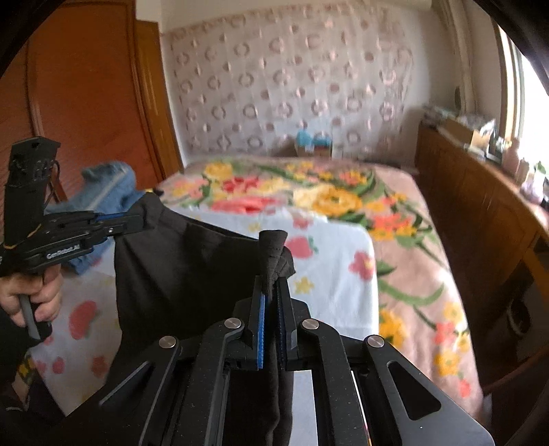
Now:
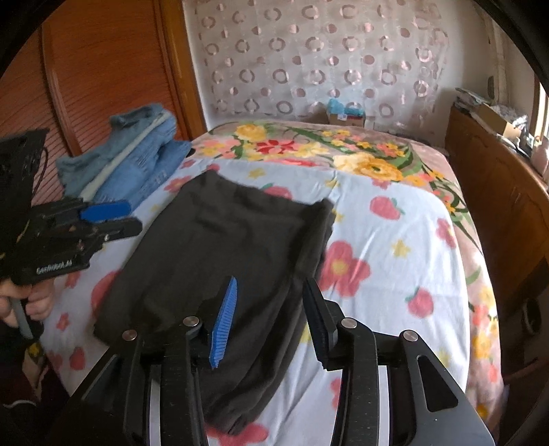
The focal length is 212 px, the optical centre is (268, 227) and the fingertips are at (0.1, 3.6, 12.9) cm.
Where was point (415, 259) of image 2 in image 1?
[317, 295]
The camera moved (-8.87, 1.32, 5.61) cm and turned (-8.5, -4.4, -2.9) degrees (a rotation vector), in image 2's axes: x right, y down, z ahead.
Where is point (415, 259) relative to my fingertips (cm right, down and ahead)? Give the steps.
In image 1: (317, 295)
Lens distortion: too large to triangulate
Estimated depth ≈ 19.3 cm
Right of the camera ≈ 16.3 cm
Down from the camera ≈ 3.6 cm
Offset = (right, down, depth) − fingertips = (16.3, 3.6, 19.3) − (0.1, 3.6, 12.9) = (16.2, 0.0, 6.4) cm
Would closing now pinch that exact spot? no
